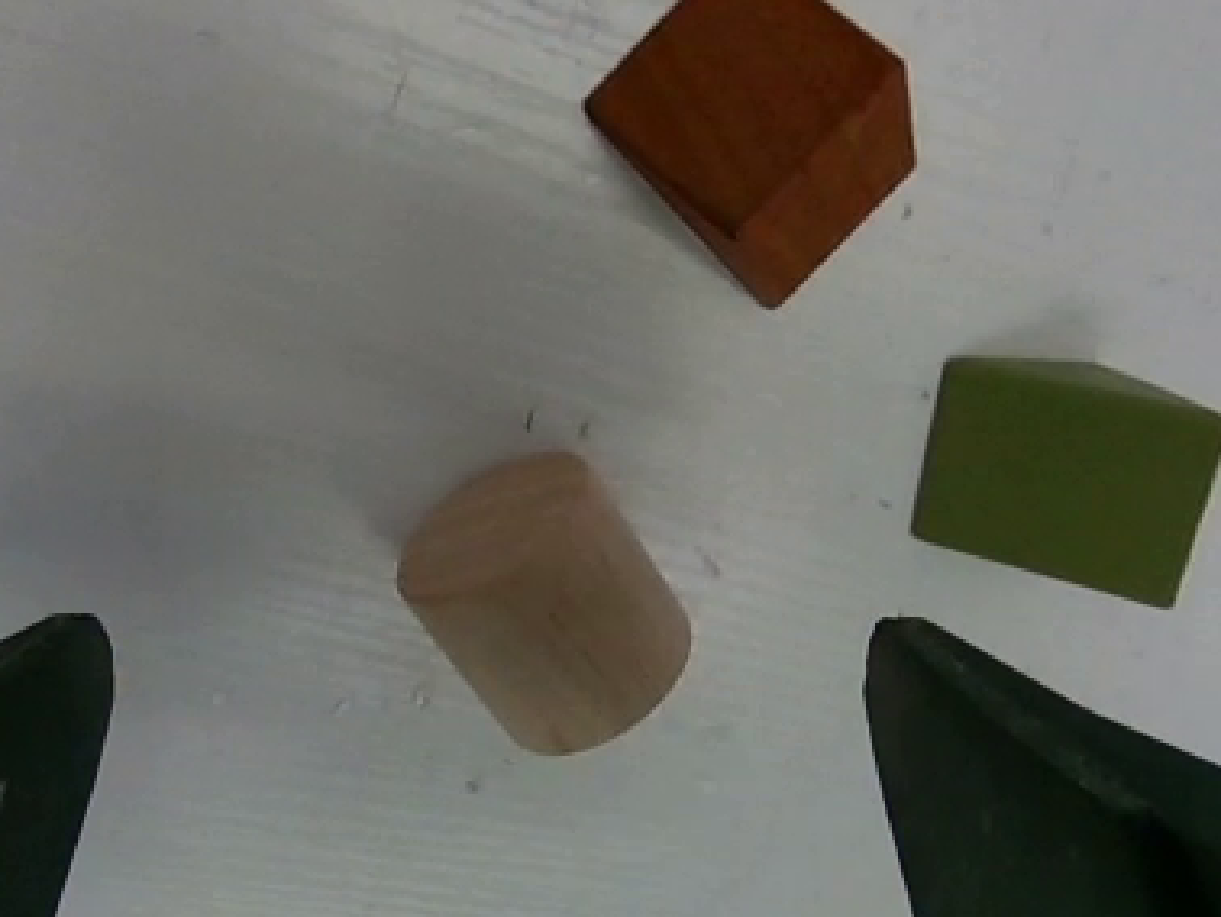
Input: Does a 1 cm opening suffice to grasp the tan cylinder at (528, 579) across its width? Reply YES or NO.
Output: NO
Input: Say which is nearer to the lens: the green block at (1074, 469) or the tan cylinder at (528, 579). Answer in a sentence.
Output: The nearer one is the tan cylinder.
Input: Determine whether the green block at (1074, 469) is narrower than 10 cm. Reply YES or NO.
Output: YES
